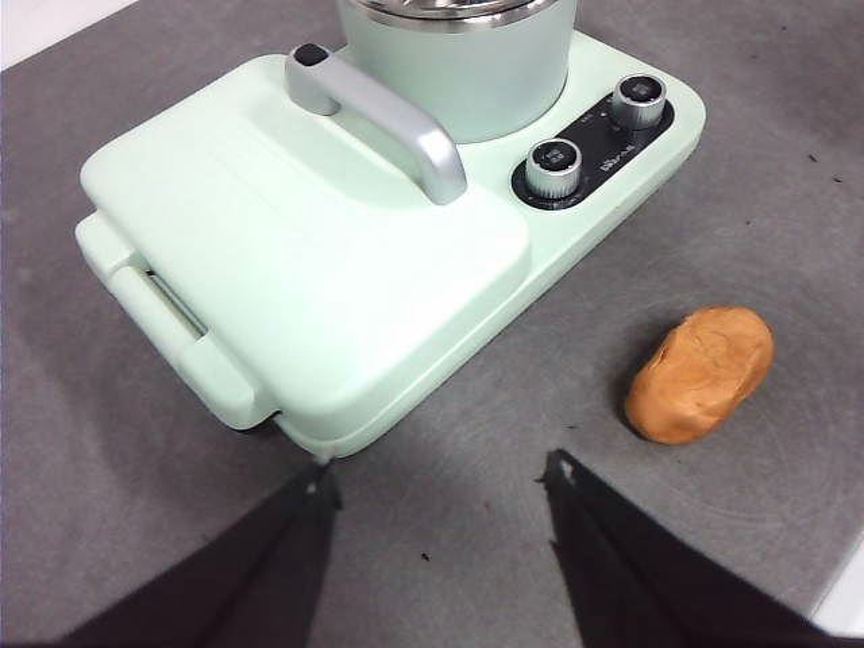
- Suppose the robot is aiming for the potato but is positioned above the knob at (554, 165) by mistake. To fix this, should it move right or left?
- Right
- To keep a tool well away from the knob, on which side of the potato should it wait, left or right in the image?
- Right
